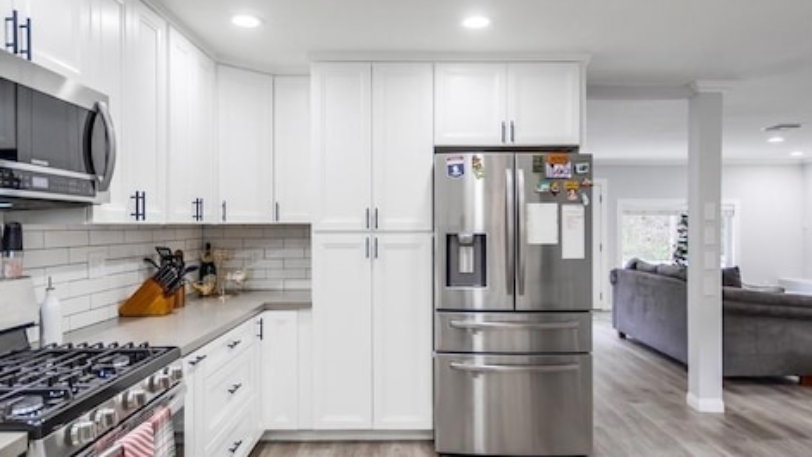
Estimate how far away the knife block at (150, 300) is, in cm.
269.1
